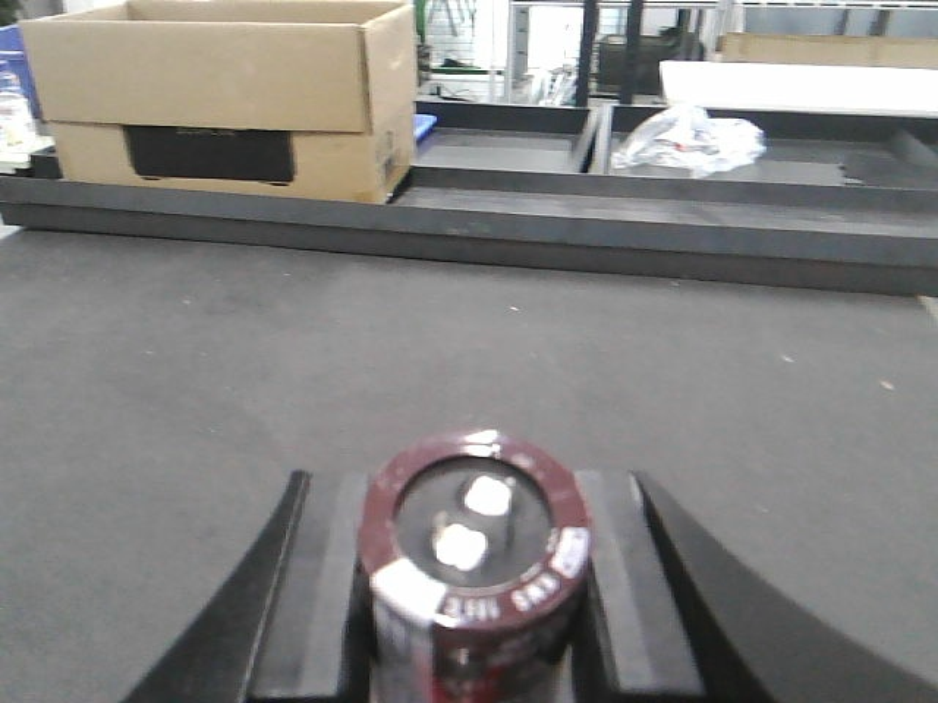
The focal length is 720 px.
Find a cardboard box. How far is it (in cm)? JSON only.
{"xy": [222, 91], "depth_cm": 94.2}
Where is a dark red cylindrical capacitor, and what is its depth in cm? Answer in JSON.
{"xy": [472, 547], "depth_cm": 9.3}
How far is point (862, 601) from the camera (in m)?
0.511
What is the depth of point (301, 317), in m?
0.849
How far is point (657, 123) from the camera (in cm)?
160.5
